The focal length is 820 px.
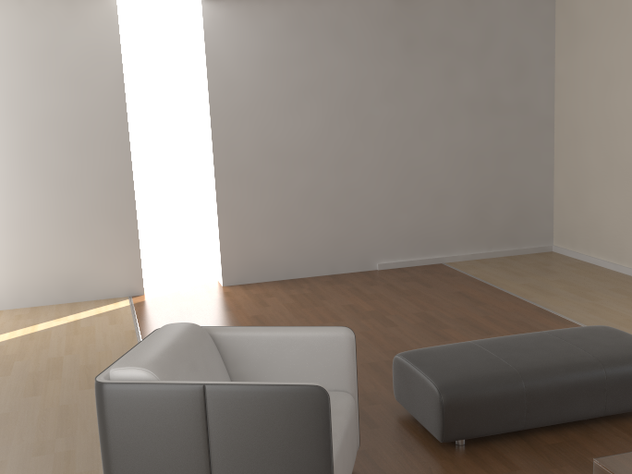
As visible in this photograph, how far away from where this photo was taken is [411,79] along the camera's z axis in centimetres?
767

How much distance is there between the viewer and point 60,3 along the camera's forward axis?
267 inches

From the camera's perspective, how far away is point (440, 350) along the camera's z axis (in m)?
4.22

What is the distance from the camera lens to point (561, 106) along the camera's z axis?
7.99m

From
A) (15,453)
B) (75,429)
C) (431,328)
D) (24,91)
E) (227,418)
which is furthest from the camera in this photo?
(24,91)

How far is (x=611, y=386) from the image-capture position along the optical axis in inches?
155

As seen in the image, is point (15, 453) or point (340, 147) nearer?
point (15, 453)

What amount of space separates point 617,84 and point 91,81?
4494 millimetres

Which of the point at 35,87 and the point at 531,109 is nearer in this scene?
the point at 35,87

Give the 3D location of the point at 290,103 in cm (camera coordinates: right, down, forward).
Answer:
(-23, -119, 740)

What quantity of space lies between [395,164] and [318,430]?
5076mm

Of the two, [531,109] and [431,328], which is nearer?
[431,328]

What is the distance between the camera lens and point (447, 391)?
375 cm

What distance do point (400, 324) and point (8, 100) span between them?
3.69m

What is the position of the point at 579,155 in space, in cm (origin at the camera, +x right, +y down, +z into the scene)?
(249, -77, 775)

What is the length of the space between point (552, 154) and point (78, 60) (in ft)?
15.0

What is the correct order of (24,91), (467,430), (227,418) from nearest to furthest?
(227,418), (467,430), (24,91)

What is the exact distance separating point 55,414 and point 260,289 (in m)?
2.95

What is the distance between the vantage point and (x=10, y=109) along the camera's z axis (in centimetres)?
680

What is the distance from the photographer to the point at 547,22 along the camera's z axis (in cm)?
794

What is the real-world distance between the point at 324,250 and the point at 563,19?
315 centimetres

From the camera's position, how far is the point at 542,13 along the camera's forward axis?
26.0 feet

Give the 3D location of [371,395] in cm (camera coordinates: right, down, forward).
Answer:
(32, 89, 459)
